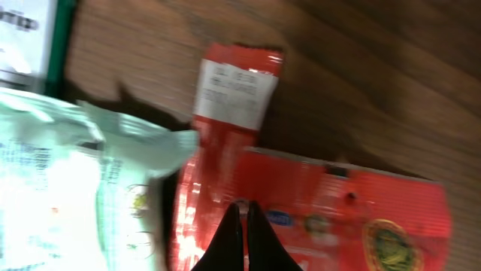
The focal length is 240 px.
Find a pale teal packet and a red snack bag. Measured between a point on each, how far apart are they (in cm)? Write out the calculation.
Pale teal packet: at (147, 150), depth ≈ 10.0 cm
Red snack bag: at (239, 68), depth ≈ 11.1 cm
Offset across the image ≈ 5.2 cm
Depth offset = 11.1 - 10.0 = 1.1 cm
Total distance = √(offset across the image² + depth offset²) = √(5.2² + 1.1²) = 5.3 cm
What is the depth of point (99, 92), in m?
0.113
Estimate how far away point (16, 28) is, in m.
0.096
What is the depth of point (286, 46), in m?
0.113
